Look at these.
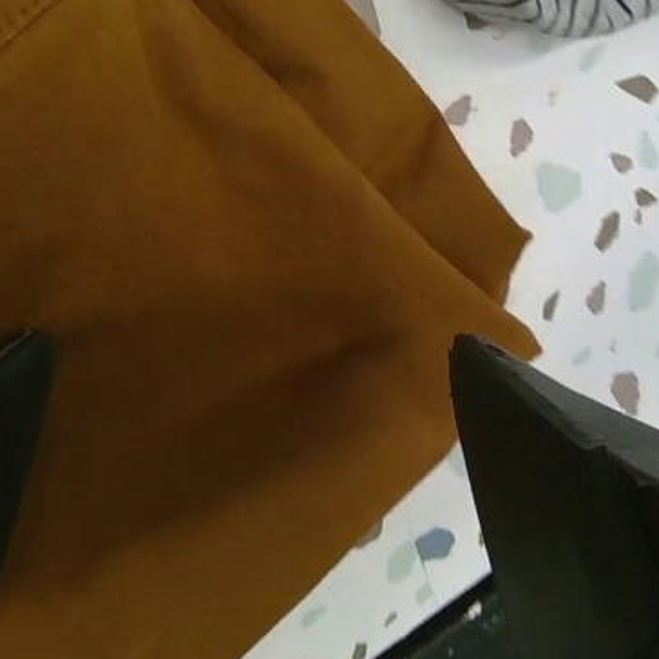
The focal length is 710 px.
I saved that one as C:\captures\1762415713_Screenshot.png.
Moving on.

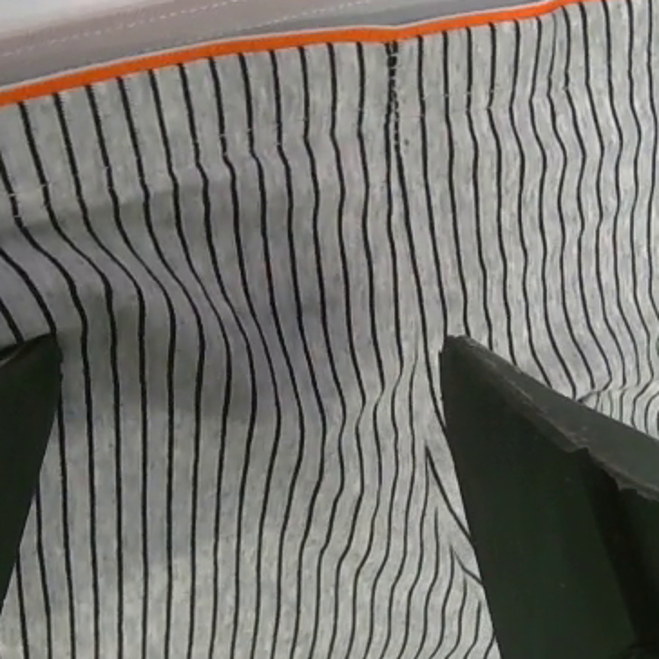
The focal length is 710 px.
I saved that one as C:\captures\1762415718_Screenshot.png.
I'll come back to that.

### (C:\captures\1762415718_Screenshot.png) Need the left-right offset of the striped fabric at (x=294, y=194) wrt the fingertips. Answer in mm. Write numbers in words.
Ten millimetres to the right

